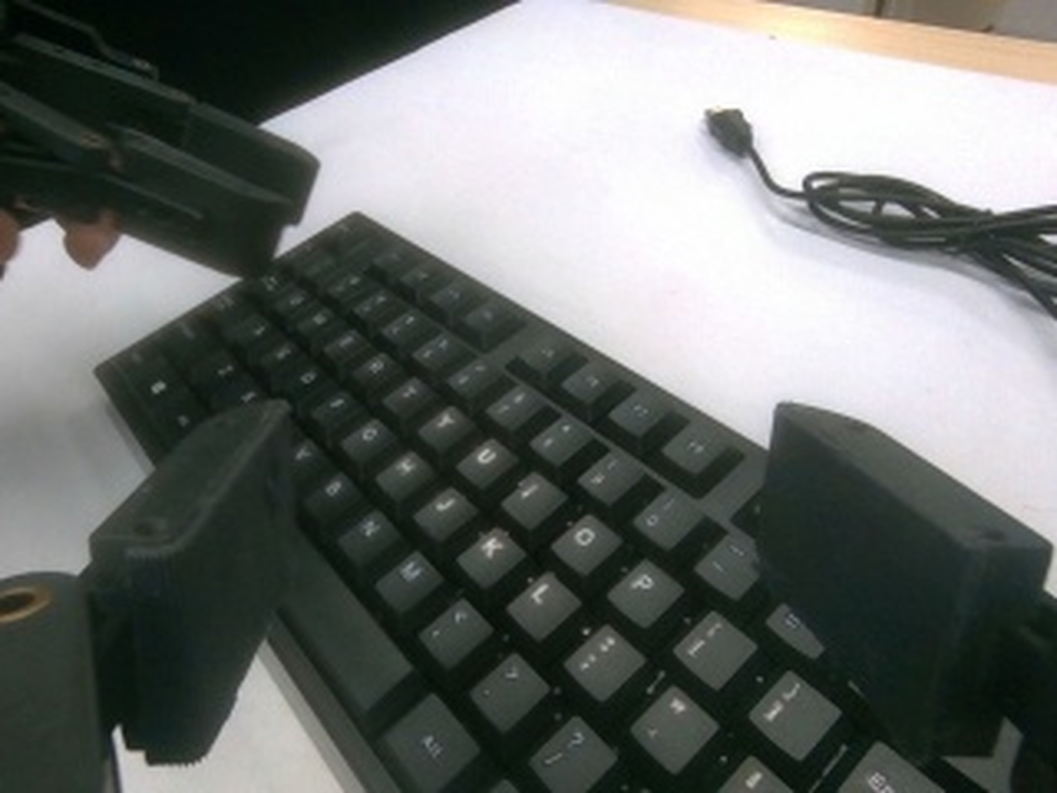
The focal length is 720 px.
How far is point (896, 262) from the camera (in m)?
0.261
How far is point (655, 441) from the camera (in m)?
0.196
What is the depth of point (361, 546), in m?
0.189
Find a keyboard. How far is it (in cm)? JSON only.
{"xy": [536, 639], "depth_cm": 16.2}
